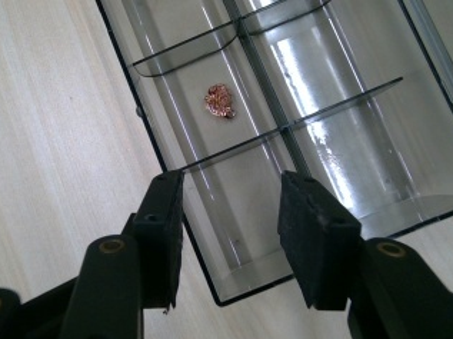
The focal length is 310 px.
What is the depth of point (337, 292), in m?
0.072
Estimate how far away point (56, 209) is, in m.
0.183
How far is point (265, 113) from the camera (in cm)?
17.6
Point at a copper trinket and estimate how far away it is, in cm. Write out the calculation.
Pixel: (219, 102)
Edges: (215, 84), (221, 116)
Size in pixels = √((221 - 215)² + (116 - 84)²) = 33 px
Actual size ≈ 1.9 cm
Distance = focal length × actual size / size in pixels = 310 × 1.9 / 33 = 17.8 cm
